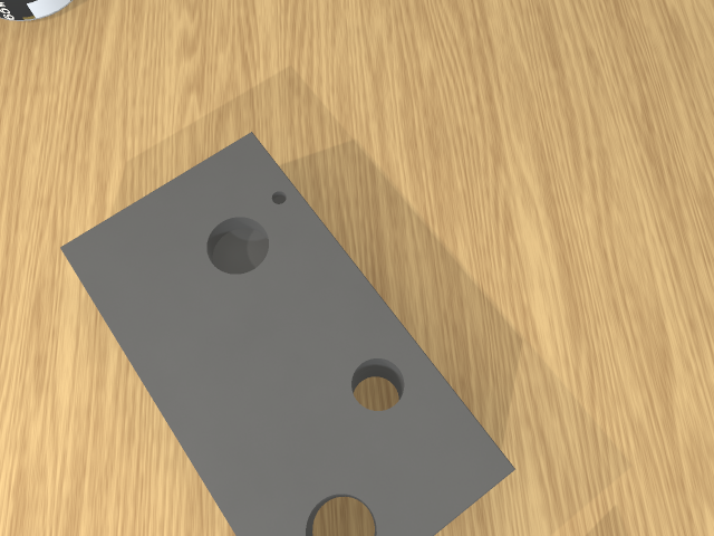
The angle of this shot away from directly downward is 21 degrees.
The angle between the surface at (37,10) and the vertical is 1 degree.
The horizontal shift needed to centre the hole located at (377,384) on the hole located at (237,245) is 4 inches.
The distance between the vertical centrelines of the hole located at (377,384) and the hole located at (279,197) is 4 inches.
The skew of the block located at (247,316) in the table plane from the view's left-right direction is 54 degrees.
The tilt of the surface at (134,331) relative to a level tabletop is 0 degrees.
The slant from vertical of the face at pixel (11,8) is 0 degrees.
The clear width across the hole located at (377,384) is 1 inch.
